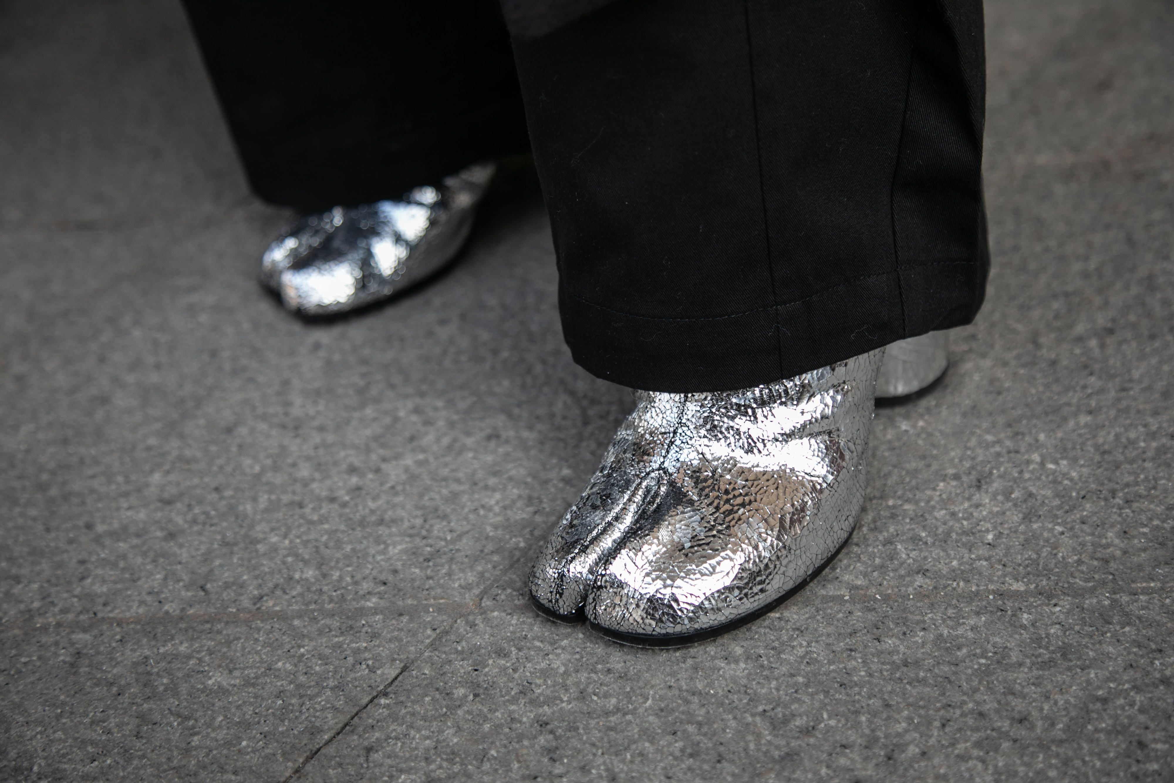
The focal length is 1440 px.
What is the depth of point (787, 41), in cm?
51.1
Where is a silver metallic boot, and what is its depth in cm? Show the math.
Location: (716, 503)
Opposite edges: (551, 616), (942, 351)
Span in pixels = √((942 - 551)² + (616 - 351)²) = 472 px
True span ≈ 19.0 cm
Depth = focal length × true span / span in pixels = 1440 × 19.0 / 472 = 58.0 cm
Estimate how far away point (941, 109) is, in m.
0.549
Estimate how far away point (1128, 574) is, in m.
0.571
